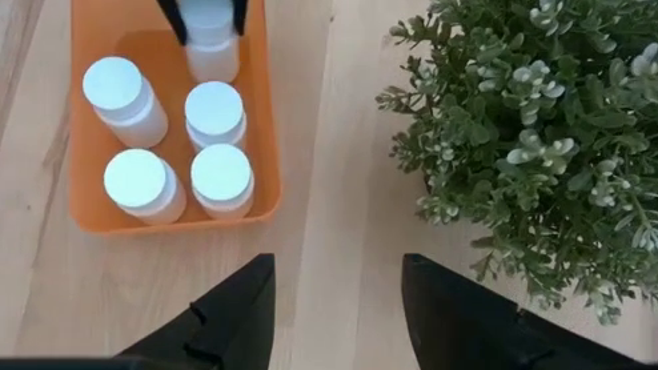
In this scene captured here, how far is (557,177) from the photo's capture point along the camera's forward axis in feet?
0.636

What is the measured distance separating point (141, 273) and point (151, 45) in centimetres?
18.2

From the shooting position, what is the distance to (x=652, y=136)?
0.180 m

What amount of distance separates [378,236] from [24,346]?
26.3 centimetres

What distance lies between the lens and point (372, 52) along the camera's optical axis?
372mm

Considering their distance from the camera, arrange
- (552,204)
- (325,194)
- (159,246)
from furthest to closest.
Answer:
(325,194)
(159,246)
(552,204)

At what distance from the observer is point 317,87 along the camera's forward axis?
35.6cm

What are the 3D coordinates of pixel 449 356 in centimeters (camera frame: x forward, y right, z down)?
(8.0, 2.2, 3.1)

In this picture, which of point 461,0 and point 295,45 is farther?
point 295,45

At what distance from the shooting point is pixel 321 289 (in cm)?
31.8

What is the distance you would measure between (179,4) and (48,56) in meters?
0.135

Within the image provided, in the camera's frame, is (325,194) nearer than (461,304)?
No

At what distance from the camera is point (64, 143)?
311 mm

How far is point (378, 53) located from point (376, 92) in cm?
3.6

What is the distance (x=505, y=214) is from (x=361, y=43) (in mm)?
220

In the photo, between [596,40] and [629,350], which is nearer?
[596,40]

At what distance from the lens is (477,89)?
0.207 m

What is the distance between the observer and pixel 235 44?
0.986ft

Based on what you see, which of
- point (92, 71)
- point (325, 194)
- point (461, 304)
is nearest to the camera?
point (461, 304)

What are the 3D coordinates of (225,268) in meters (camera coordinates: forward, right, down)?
(0.310, -0.076, 0.061)

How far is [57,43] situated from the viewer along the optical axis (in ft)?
1.079

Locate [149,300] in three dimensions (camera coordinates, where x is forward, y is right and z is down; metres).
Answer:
(0.295, -0.128, 0.082)

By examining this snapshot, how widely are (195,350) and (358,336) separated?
0.273 m
